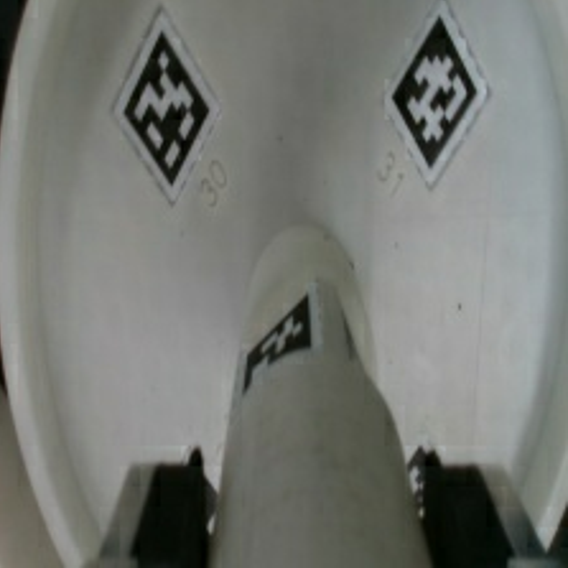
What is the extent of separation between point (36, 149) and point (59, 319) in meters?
0.034

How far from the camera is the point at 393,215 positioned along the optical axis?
135mm

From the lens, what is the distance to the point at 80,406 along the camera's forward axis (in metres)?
0.149

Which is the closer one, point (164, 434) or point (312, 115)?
point (312, 115)

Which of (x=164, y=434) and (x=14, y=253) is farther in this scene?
(x=164, y=434)

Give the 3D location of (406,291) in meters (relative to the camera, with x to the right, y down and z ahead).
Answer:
(0.043, 0.002, 0.141)

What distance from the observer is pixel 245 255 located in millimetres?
138

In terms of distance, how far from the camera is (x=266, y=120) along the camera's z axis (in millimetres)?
130

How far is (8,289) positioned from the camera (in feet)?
0.428

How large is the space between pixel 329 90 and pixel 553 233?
0.081 metres

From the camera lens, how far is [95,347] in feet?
0.476

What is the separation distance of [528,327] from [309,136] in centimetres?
8.7

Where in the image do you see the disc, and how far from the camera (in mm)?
(75, 304), 142 mm

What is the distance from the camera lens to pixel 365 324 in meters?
0.142

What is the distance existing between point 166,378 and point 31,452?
0.047 m

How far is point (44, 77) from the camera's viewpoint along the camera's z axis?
123mm

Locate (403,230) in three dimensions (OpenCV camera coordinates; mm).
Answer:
(41, -10, 136)

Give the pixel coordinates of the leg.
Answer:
(304, 380)
